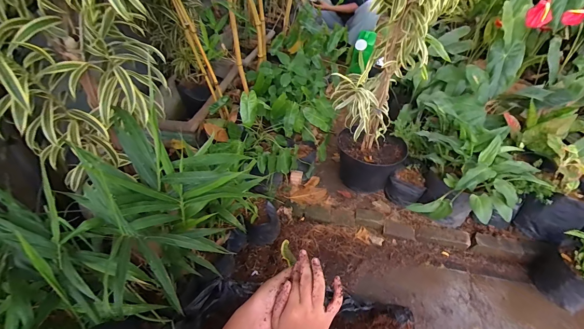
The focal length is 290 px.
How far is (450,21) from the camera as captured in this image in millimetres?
1871

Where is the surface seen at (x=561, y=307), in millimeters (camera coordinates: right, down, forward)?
(875, 463, 950)

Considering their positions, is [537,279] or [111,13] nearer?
[111,13]

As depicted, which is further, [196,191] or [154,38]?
[154,38]

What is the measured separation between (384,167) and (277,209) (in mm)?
444

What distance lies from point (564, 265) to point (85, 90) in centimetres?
141.3

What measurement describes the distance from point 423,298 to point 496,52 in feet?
3.246

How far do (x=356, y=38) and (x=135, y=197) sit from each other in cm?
186.9

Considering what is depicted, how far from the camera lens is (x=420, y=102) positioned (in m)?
1.334

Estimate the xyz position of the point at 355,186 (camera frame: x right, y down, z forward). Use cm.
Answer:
(26.8, 9.1, 123.5)

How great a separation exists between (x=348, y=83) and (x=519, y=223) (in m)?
0.830

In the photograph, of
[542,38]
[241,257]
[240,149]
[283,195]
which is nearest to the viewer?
[240,149]

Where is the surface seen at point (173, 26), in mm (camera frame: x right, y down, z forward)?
(-481, -561, 1190)

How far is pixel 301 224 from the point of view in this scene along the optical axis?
110.8 cm

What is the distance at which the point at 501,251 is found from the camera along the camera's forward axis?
108.2 cm

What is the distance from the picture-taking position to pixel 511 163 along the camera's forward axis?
0.952 metres

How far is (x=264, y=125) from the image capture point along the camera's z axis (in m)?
1.232

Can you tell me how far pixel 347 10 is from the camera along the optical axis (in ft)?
7.602

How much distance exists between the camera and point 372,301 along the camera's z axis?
920 millimetres

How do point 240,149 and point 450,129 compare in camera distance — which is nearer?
point 240,149

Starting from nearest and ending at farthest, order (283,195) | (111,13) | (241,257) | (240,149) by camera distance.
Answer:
(111,13), (240,149), (241,257), (283,195)

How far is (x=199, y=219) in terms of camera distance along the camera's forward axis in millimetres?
695

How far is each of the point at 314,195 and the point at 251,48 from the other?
1.061 meters
